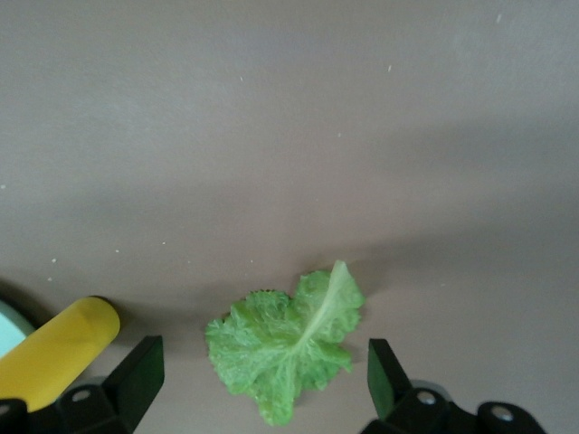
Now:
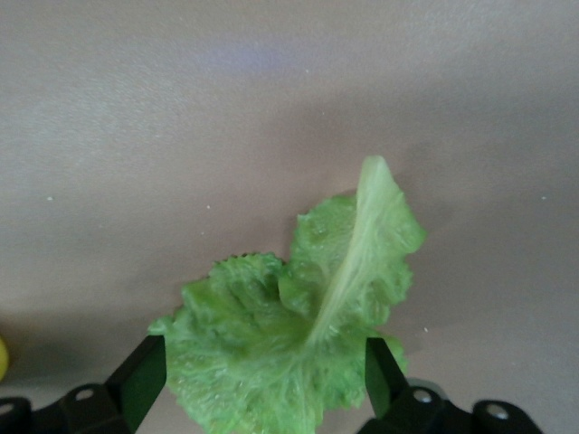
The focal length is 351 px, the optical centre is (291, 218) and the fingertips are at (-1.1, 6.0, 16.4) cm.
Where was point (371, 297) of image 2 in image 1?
[334, 326]
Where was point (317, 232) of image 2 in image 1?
[310, 287]
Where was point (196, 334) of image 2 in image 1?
[235, 331]
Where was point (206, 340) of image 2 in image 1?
[239, 336]
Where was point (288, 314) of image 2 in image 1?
[287, 328]
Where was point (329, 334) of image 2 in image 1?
[309, 343]
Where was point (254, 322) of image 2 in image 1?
[267, 330]
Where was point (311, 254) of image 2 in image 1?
[305, 298]
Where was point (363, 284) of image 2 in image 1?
[330, 319]
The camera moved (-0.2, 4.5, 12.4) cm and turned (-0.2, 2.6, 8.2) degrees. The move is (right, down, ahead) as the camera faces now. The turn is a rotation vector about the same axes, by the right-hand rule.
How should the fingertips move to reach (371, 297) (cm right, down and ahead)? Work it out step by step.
In image 1: (334, 326)
Lens distortion: small
Corrected for the turn = (334, 326) rotated by (0.2, -2.6, -8.2) degrees = (333, 318)
Parallax in x = 333 - 371 = -38 px
Pixels from centre = 333 - 291 = 42 px
Depth = (focal length · move right - pixels from centre · move ahead) / parallax = (351 · (-0.2) - 42 · 12.4) / (-38) = (-70.2 - 520.8) / (-38) = -591 / (-38) = 15.6 cm
Right of the camera = (x - centre x) · depth / focal length = (371 - 291) · 15.6 / 351 = 3.6 cm
Down from the camera = (y - centre y) · depth / focal length = (297 - 218) · 15.6 / 351 = 3.5 cm
From the fingertips = (right, down, depth) - fingertips = (3.6, 3.5, 15.6) - (-1.1, 6.0, 16.4) = (4.7, -2.5, -0.8) cm
Between the fingers? no
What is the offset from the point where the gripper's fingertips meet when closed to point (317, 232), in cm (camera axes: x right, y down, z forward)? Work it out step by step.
In image 1: (310, 287)
Lens distortion: small
Corrected for the turn = (310, 287) rotated by (0.2, -2.6, -8.2) degrees = (304, 283)
Parallax in y = 283 - 232 = 51 px
Pixels from centre = 283 - 218 = 65 px
Depth = (focal length · move down - pixels from centre · move ahead) / parallax = (351 · 4.5 - 65 · 12.4) / 51 = (1579.5 - 806) / 51 = 773.5 / 51 = 15.2 cm
Right of the camera = (x - centre x) · depth / focal length = (317 - 291) · 15.2 / 351 = 1.1 cm
Down from the camera = (y - centre y) · depth / focal length = (232 - 218) · 15.2 / 351 = 0.6 cm
From the fingertips = (right, down, depth) - fingertips = (1.1, 0.6, 15.2) - (-1.1, 6.0, 16.4) = (2.2, -5.4, -1.2) cm
Between the fingers? no
